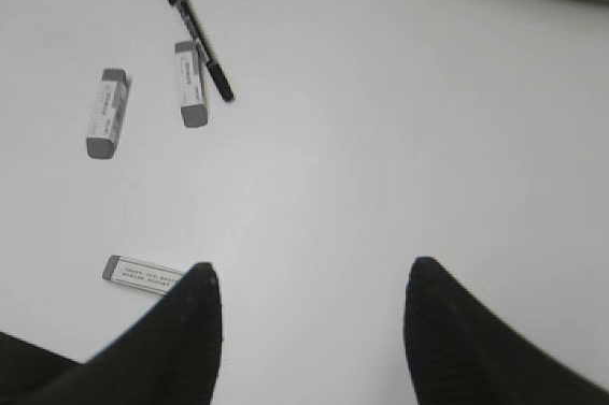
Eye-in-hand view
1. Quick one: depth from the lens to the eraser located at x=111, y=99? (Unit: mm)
Approximately 353 mm.
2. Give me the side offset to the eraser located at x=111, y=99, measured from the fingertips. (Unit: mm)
Left: 131 mm.
